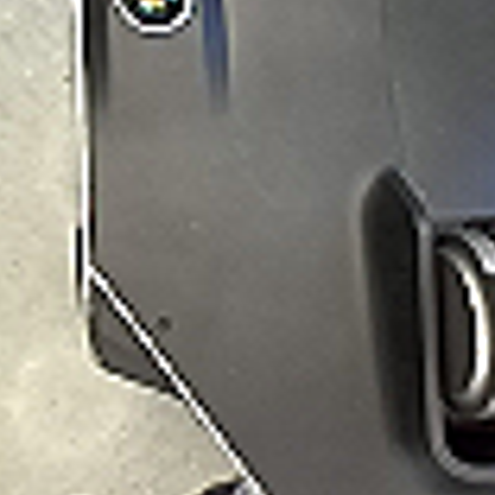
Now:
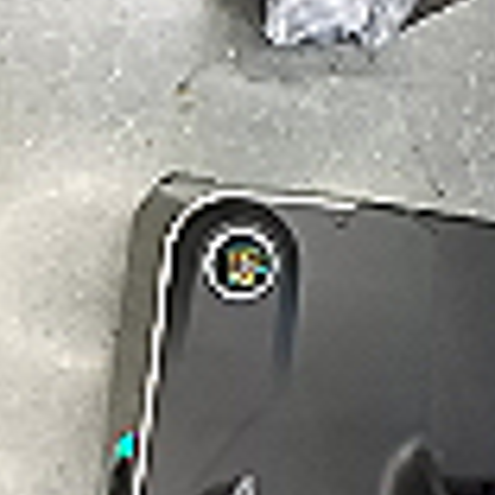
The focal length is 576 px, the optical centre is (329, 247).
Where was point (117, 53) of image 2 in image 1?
out of view
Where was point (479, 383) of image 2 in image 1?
[457, 122]
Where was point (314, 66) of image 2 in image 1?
out of view
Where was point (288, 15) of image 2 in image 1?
out of view
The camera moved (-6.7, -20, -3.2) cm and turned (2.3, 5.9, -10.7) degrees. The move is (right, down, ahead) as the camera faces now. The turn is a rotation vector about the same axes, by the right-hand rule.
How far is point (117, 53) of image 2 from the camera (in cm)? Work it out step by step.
Same point in image 1: out of view, so can't triangulate
Estimated depth ≈ 67.4 cm
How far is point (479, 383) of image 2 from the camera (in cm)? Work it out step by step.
Same point in image 1: (457, 122)
Lens distortion: small
Without the rotation = (457, 122) rotated by (-2.3, -5.9, 10.7) degrees = (414, 168)
Parallax in y = 168 - 383 = -215 px
Pixels from centre = 168 - 247 = -79 px
Depth = (focal length · move down - pixels from centre · move ahead) / parallax = (576 · (-20) - (-79) · (-3.2)) / (-215) = (-11520 - 252.8) / (-215) = -11772.8 / (-215) = 54.8 cm
